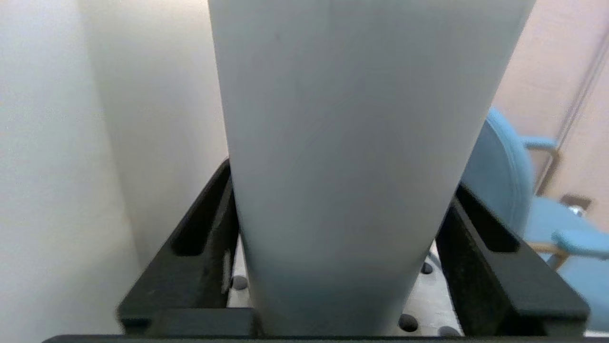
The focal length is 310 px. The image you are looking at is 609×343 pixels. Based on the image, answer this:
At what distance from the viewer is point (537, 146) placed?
112.3 centimetres

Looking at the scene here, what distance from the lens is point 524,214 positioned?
0.599m

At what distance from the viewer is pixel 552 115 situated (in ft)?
3.594

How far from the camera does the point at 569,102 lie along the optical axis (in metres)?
1.069

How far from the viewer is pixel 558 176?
1.198 metres

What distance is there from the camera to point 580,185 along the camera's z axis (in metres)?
1.202

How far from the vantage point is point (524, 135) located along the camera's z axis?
1133 millimetres
